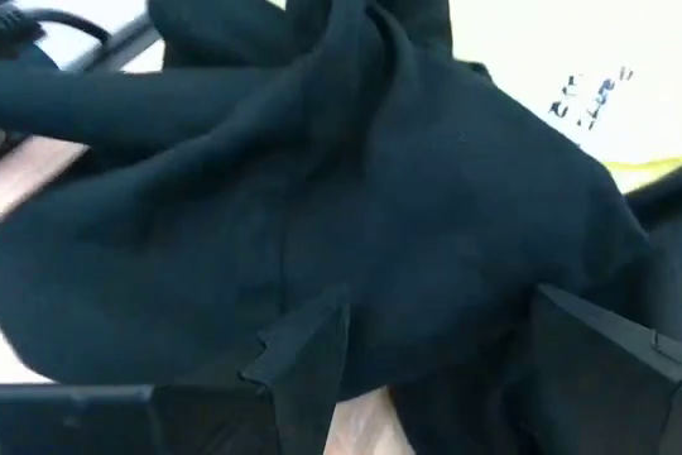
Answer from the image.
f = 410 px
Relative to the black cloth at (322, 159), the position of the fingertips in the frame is lower.
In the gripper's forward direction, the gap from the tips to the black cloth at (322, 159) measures 2.5cm.
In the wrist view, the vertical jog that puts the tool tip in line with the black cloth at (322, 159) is 3.2cm up.
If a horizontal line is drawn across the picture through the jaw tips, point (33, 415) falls below it.
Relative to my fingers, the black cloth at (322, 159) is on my left.
